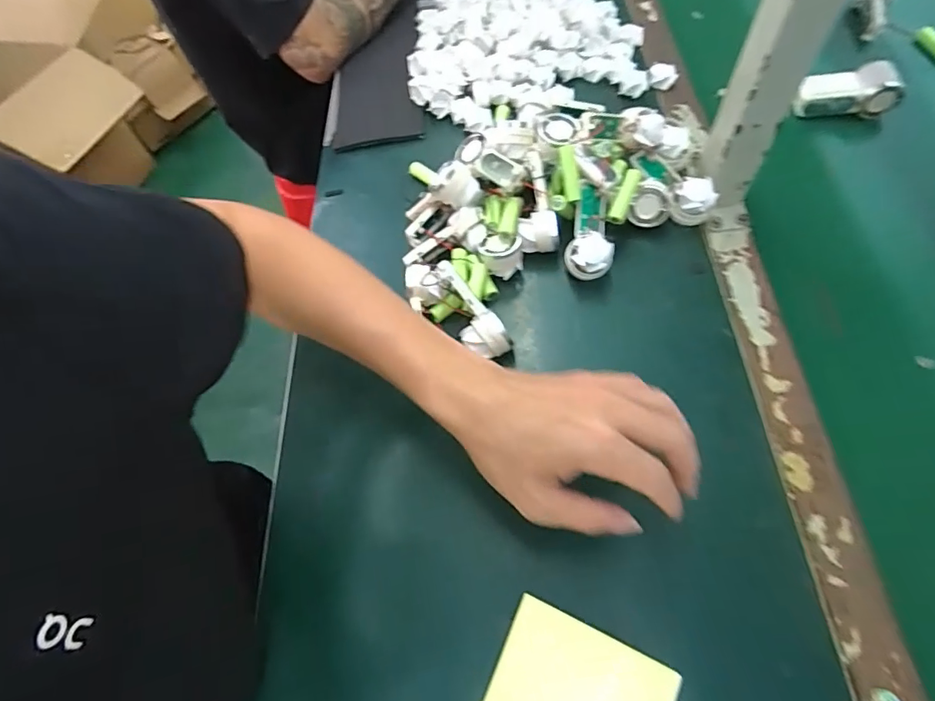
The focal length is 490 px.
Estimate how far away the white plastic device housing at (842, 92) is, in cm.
52.7
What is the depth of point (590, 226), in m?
0.441
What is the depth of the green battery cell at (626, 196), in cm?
45.0
